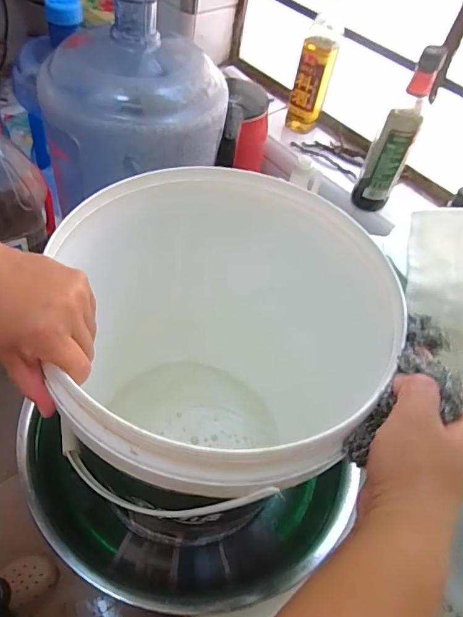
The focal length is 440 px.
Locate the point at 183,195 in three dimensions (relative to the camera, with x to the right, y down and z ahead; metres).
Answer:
(-0.057, -0.117, 0.485)

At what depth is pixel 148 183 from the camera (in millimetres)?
445

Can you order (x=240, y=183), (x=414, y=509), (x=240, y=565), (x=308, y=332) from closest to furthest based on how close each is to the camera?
1. (x=414, y=509)
2. (x=240, y=183)
3. (x=240, y=565)
4. (x=308, y=332)

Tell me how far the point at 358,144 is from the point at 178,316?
1.835 ft

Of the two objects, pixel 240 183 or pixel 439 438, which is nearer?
pixel 439 438

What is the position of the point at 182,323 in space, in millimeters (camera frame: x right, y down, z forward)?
(-80, 26, 651)

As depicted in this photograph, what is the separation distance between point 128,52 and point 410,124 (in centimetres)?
42.0

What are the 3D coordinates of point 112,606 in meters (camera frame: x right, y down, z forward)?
(-0.337, 0.841, 1.111)

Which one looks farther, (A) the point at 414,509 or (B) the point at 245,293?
(B) the point at 245,293

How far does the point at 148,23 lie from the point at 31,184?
0.265 metres

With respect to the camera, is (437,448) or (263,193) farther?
(263,193)

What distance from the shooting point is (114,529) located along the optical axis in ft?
1.793

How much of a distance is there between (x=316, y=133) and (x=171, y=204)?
590 mm

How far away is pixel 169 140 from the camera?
0.569 meters

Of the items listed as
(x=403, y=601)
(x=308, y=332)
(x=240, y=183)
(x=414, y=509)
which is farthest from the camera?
(x=308, y=332)

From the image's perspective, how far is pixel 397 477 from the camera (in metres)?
0.272

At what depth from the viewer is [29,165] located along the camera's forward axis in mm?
636

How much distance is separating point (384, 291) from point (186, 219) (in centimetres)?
25.7

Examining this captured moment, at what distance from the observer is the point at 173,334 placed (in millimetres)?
663

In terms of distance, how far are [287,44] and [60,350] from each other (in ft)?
3.433

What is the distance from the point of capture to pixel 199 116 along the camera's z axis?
58.7 centimetres

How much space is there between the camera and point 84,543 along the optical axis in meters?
0.535

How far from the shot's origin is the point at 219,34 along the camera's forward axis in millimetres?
1091
